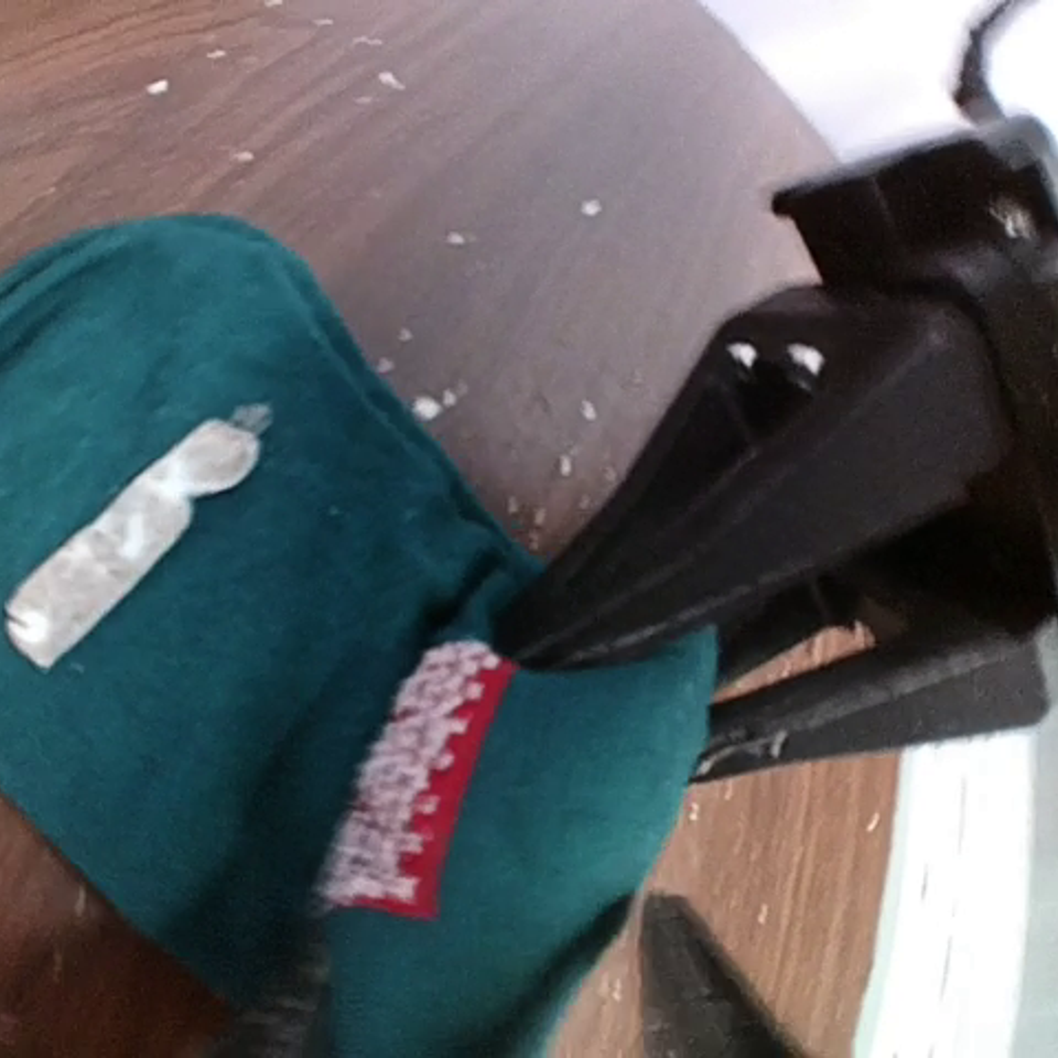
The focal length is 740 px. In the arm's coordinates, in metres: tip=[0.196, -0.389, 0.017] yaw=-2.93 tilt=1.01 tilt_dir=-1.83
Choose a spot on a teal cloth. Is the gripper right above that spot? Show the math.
Teal cloth: pixel (184, 754)
Where the gripper would land: (502, 928)
Error right in the image ≈ -0.042 m
Error up in the image ≈ 0.021 m
Image right, in the arm's axes = (cos(yaw), sin(yaw)) = (cos(-2.93), sin(-2.93)) = (-0.978, -0.210)
Image up, in the arm's axes = (-sin(yaw), cos(yaw)) = (0.210, -0.978)
Move = error right * image right + error up * image up = -0.042 * (-0.978, -0.210) + 0.021 * (0.210, -0.978) = (0.045, -0.012) m
New position = tip + move = (0.196, -0.389) + (0.045, -0.012) = (0.241, -0.401) m
Distance to move = sqrt(0.045^2 + (-0.012)^2) = 0.047 m
Lined up (within 0.02 m)? 0.047 >= 0.02, so no
